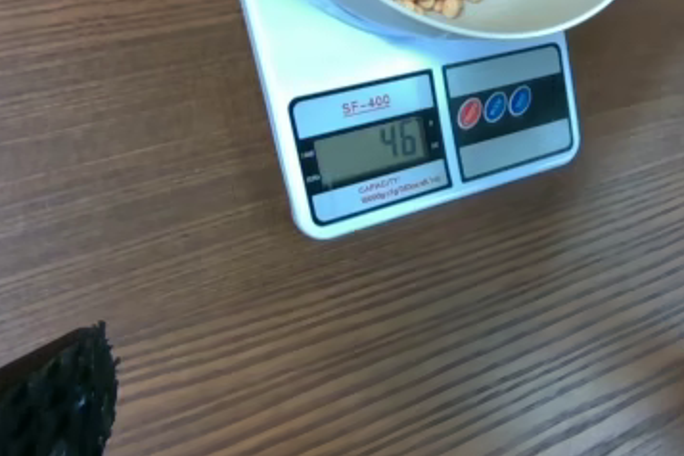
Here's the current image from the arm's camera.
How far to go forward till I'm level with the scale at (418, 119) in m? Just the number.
0.184
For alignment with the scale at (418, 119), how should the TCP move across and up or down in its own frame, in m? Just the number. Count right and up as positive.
0.001, -0.039
